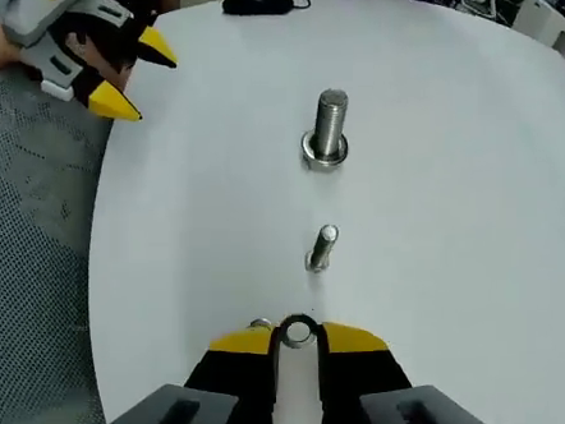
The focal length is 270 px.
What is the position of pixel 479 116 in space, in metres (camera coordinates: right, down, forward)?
(0.243, -0.117, 0.251)

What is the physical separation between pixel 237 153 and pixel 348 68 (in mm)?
172

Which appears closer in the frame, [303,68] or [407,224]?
[407,224]

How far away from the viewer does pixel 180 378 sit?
155 mm

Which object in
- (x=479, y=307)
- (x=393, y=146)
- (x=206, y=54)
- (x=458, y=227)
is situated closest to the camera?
(x=479, y=307)

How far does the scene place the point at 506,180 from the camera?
216 millimetres

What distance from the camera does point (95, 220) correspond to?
203 millimetres

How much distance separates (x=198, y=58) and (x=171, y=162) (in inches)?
6.59

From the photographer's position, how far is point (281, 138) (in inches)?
9.18

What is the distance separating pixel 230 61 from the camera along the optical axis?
0.28 m

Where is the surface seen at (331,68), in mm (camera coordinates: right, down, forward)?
(56, -166, 275)

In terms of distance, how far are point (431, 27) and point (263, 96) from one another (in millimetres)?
365

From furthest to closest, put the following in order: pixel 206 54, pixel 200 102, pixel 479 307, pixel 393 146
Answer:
pixel 206 54 → pixel 200 102 → pixel 393 146 → pixel 479 307

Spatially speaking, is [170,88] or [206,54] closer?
[170,88]

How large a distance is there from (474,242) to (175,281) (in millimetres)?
248

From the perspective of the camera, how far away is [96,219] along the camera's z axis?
0.669ft

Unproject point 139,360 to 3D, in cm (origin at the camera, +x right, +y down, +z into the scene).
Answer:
(-10.7, 11.2, 15.8)

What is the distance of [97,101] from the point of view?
6.41 inches

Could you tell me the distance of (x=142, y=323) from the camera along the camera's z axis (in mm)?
170

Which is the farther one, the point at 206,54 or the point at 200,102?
the point at 206,54

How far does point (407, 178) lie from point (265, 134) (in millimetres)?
132

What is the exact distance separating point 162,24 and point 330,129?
15.72 inches

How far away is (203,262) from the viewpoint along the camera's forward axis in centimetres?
19.0
